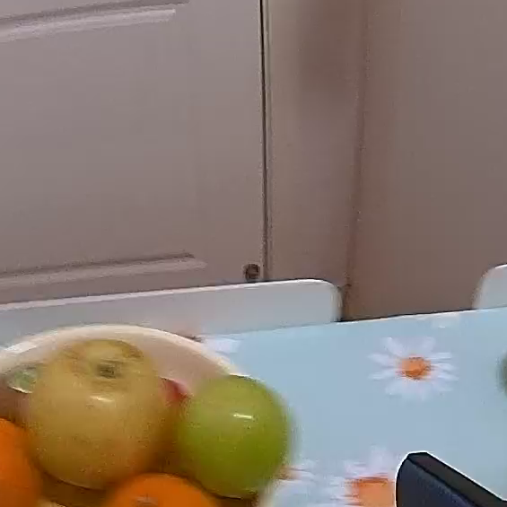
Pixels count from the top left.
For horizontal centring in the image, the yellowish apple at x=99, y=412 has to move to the right.
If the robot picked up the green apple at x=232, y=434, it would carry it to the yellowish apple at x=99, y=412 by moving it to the left in the frame.
